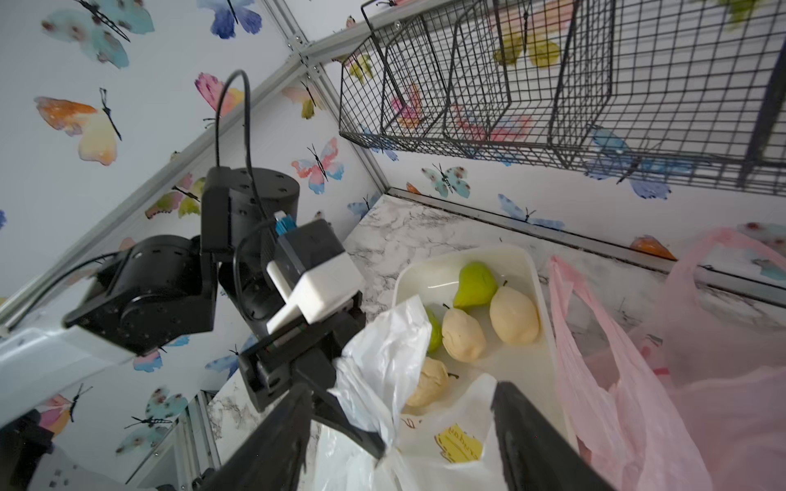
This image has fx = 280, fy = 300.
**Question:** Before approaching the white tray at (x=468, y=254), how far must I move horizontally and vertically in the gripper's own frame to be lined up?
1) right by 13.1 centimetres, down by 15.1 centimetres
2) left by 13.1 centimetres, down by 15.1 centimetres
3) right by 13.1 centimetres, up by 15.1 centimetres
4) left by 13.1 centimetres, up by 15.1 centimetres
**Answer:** 1) right by 13.1 centimetres, down by 15.1 centimetres

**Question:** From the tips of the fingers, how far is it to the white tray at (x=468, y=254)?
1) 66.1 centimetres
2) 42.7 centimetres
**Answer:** 2) 42.7 centimetres

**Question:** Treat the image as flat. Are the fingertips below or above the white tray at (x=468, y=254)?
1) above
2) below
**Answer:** 2) below

